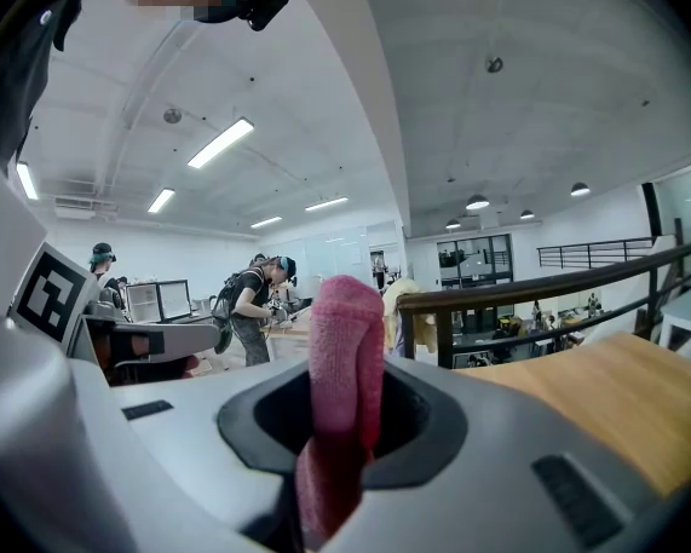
[request] The cloth near (341, 397) and the point at (407, 98): which of them is farther from the lens? Answer in JSON.
[reply] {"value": "point at (407, 98)"}
[request] What depth would a depth sensor at the camera report for the point at (193, 276) (centimetres)? Answer in JSON.
[reply] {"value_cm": 418}
[request] How much distance separates the camera from the point at (485, 188) (centimetres)? Answer in JSON.
[reply] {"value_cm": 416}
